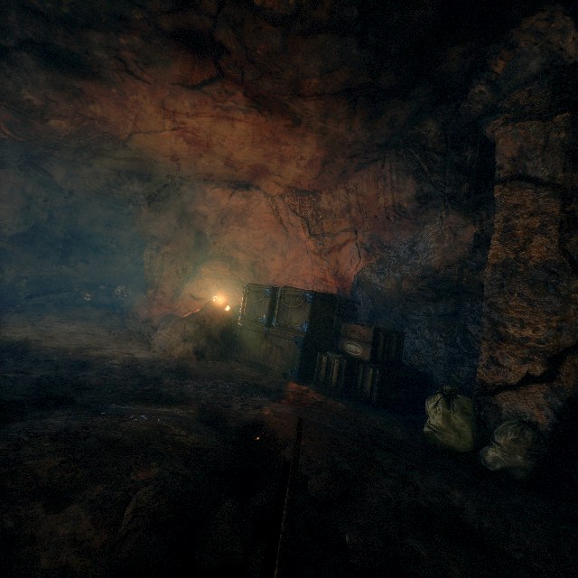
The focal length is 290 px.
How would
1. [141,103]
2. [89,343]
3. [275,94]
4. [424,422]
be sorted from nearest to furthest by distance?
1. [424,422]
2. [275,94]
3. [141,103]
4. [89,343]

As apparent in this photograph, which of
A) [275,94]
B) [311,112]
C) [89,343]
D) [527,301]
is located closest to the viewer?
[527,301]

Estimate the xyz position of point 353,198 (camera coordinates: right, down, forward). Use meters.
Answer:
(1.73, -2.43, 7.73)

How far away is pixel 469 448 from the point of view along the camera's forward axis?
3107mm

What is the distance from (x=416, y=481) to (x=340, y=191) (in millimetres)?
7002

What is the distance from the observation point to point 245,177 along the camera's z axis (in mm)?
9039

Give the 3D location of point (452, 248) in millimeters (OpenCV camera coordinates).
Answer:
(3135, -769, 5527)

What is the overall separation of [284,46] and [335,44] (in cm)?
68

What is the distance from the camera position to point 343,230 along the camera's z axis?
28.6ft

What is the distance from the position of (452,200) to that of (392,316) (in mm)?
2940

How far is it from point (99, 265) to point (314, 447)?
17411mm

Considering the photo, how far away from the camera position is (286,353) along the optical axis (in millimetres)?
5852

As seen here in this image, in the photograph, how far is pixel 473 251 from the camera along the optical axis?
203 inches

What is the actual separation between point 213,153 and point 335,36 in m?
4.83

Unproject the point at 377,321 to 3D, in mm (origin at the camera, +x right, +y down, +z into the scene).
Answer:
(2406, 892, 7816)

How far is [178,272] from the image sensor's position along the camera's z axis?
11.0 metres

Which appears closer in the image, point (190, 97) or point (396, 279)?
point (190, 97)

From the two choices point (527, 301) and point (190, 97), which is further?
point (190, 97)

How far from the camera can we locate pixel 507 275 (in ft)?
10.9

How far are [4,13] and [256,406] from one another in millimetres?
6675

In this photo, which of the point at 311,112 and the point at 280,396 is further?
the point at 311,112

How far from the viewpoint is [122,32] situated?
13.9ft

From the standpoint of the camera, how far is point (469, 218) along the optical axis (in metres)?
5.27
